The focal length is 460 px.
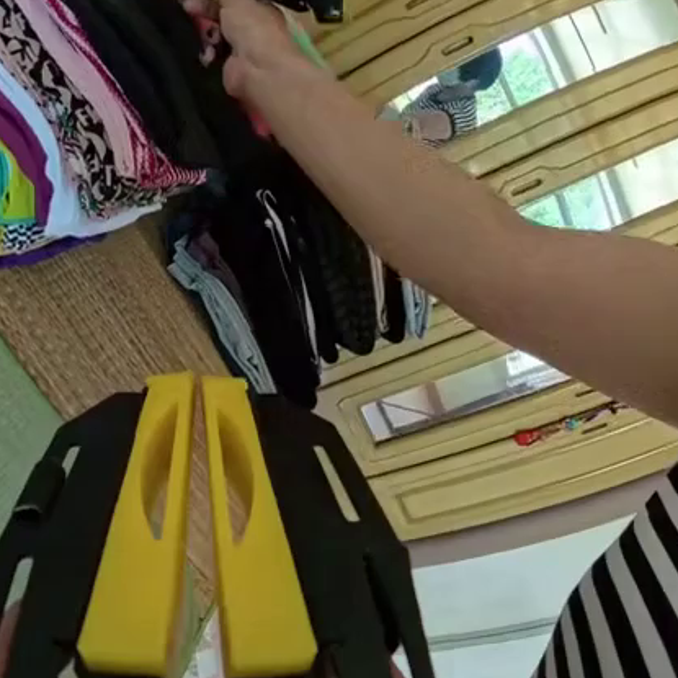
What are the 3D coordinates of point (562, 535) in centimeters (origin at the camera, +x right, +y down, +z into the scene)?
(75.7, 58.6, 135.8)

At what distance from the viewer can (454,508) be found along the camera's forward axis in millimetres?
1488

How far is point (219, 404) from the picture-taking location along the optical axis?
10.6 cm

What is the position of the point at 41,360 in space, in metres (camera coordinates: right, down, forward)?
(-0.328, 0.017, 0.440)

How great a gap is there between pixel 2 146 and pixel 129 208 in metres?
0.195

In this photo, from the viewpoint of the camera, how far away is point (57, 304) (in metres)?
0.495

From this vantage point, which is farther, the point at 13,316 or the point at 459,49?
the point at 459,49

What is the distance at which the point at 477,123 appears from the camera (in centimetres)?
101.0

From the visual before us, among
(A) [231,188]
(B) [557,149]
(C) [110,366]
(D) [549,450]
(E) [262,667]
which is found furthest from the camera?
(D) [549,450]

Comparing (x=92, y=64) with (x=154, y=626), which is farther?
(x=92, y=64)

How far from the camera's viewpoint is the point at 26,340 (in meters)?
0.431

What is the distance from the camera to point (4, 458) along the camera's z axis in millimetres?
349

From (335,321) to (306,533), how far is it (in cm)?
74.2

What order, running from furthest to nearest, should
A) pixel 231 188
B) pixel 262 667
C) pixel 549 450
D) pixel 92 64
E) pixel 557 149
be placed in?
pixel 549 450, pixel 557 149, pixel 231 188, pixel 92 64, pixel 262 667

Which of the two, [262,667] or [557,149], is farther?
[557,149]

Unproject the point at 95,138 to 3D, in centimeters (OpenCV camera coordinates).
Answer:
(-20.0, -18.5, 34.8)

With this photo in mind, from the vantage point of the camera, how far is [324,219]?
76.4 cm

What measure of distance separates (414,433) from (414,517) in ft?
1.164

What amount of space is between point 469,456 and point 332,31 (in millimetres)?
1176

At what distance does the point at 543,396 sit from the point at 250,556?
1.336 metres

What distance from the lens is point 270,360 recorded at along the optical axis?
0.821 meters

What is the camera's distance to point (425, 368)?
127.4cm
